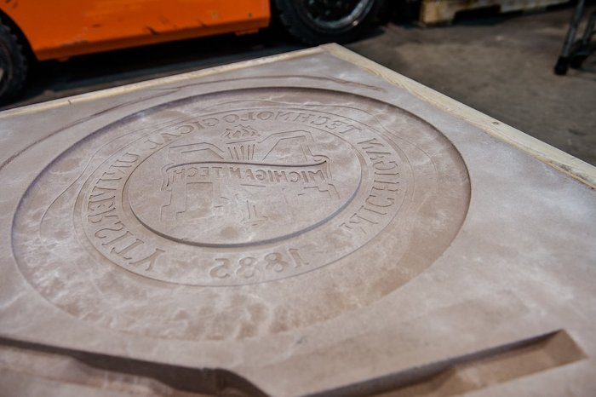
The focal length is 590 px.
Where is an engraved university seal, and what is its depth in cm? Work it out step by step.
Pixel: (240, 214)
Edge pixels: (12, 241), (468, 183)
Apparent size = sqrt((468 - 12)**2 + (241 - 183)**2) = 460 px
True size ~ 88.4 cm
Depth = focal length * true size / apparent size = 590 * 88.4 / 460 = 113.4 cm
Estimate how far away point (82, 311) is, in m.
0.95
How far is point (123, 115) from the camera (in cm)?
147.9
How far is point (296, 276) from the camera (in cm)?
98.8
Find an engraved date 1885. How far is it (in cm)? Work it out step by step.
Pixel: (257, 265)
Edge pixels: (209, 273), (306, 261)
Apparent size = sqrt((306 - 209)**2 + (273 - 261)**2) = 98 px
True size ~ 16.9 cm
Depth = focal length * true size / apparent size = 590 * 16.9 / 98 = 101.7 cm
